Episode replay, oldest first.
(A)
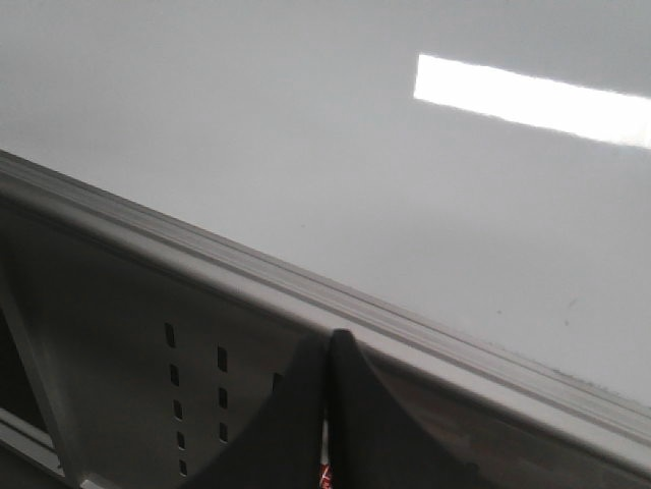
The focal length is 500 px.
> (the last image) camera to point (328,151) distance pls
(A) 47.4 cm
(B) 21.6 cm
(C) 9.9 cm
B
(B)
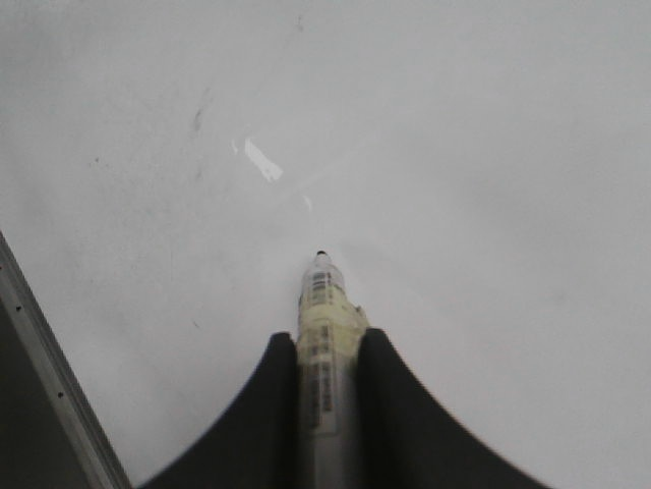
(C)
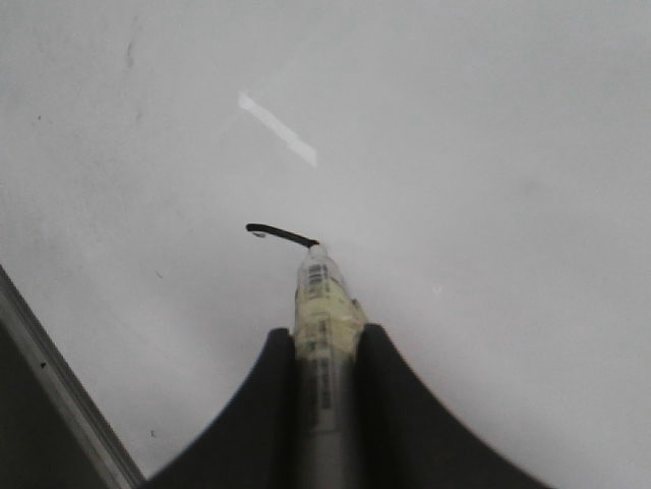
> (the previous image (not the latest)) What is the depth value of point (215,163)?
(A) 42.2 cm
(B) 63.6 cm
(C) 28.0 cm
C
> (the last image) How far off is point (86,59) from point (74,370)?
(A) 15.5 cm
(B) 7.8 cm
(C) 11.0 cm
A
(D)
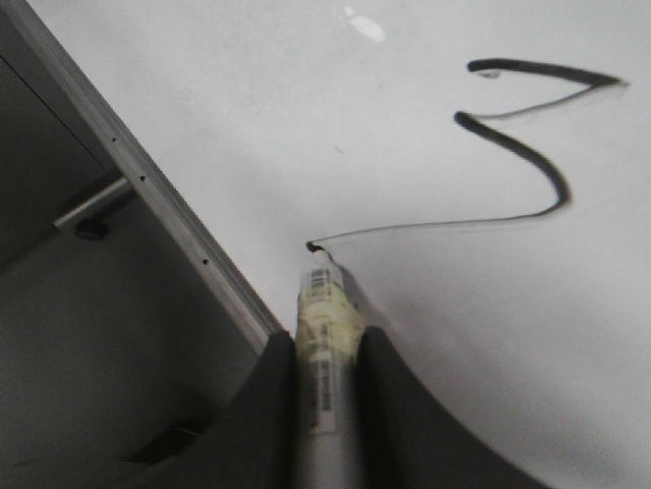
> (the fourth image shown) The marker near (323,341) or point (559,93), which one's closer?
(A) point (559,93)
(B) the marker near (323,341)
B
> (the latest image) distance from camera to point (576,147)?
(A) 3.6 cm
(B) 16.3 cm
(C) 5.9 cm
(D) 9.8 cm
B
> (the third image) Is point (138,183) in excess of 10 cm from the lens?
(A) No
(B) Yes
B
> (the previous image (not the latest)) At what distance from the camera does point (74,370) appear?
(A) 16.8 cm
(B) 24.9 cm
B
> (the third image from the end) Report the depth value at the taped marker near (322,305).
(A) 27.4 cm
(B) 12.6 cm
B
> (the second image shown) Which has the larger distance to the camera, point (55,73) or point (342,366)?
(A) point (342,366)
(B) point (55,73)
B
